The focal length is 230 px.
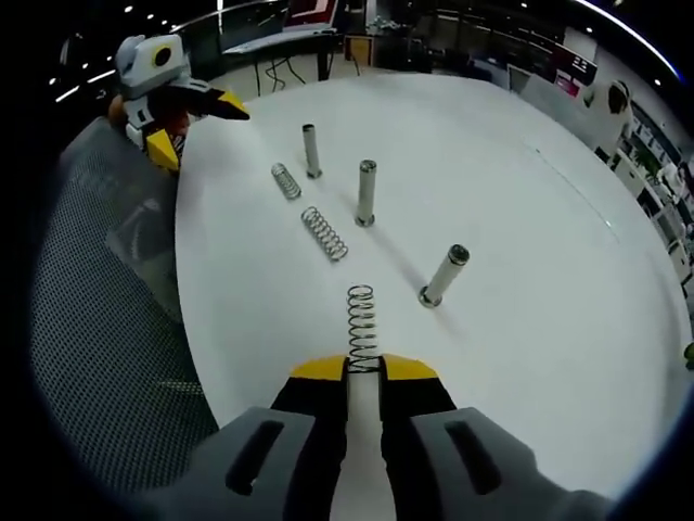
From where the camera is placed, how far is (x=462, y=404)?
0.380 ft

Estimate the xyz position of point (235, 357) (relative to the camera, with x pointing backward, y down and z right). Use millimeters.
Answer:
(-134, 71, -84)

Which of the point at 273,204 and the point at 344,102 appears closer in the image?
the point at 273,204

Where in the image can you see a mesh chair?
[108,326]

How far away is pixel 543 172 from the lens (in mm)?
281

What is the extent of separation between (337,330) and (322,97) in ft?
1.53

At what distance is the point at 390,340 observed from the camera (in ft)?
0.47

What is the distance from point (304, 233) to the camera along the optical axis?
193 millimetres

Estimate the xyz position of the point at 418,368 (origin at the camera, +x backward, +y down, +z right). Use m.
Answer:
(-0.091, 0.049, 0.028)

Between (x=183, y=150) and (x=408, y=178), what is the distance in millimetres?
411

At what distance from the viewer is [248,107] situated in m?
0.39

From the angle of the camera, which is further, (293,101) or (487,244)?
(293,101)

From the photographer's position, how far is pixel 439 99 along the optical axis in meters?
0.42

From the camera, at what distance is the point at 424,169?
0.25 m

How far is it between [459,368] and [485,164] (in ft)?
0.88

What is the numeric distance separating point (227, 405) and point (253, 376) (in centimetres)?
3.2

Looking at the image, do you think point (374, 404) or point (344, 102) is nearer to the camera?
point (374, 404)

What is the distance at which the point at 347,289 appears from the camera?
6.46 inches
